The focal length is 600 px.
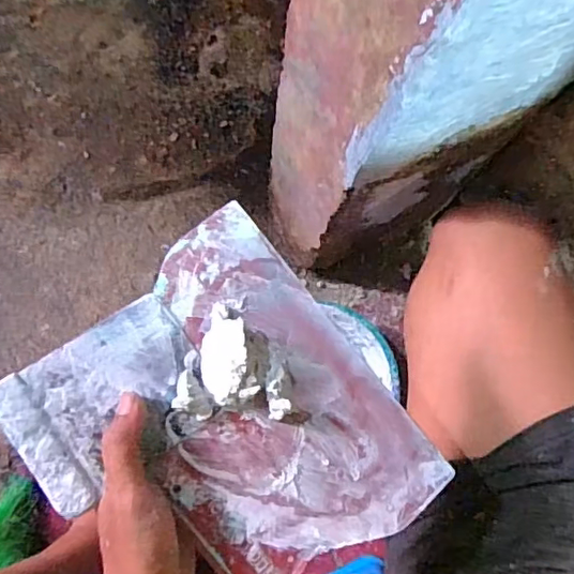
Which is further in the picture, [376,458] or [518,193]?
[518,193]

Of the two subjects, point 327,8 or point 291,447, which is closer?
point 291,447

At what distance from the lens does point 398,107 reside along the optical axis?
376 mm

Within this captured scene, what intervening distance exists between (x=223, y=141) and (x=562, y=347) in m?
0.55

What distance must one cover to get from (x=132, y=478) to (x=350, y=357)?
0.479 feet

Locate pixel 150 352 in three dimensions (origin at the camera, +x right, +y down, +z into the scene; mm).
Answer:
(-76, 36, 328)

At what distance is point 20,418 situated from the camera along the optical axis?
0.30 meters

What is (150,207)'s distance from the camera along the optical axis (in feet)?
2.67

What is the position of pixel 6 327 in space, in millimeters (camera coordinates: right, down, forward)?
(-354, 51, 738)

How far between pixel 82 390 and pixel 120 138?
24.54 inches

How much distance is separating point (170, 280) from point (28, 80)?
2.271 ft

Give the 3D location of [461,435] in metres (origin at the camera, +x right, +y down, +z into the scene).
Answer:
(0.136, 0.117, 0.481)

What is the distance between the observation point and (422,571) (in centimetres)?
48.9

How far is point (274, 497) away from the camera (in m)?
0.34

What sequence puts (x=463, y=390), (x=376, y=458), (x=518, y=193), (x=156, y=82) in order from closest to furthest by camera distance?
1. (x=376, y=458)
2. (x=463, y=390)
3. (x=518, y=193)
4. (x=156, y=82)

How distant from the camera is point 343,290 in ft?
2.61

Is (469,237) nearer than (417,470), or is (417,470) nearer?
(417,470)

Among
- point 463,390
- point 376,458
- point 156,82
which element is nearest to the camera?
point 376,458

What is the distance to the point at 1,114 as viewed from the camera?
33.31 inches

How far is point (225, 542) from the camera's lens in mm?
325

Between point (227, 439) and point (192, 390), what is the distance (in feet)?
0.12

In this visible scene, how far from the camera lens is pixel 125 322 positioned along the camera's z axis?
12.83 inches

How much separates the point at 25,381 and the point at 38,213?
0.56 meters
